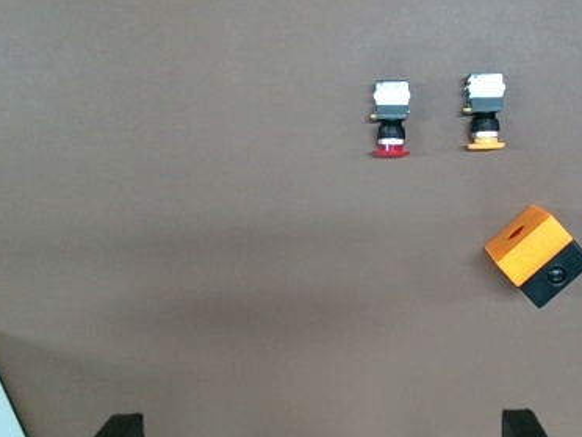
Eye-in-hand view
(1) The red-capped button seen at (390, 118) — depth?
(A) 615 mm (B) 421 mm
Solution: A
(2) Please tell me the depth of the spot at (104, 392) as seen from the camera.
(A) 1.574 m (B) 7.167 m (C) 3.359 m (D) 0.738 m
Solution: D
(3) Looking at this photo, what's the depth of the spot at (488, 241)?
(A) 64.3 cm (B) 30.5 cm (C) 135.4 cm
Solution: A
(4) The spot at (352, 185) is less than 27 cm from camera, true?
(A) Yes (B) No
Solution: B
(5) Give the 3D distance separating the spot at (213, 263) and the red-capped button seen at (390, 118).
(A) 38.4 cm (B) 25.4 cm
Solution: B
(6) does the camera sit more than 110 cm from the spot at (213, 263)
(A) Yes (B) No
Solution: B
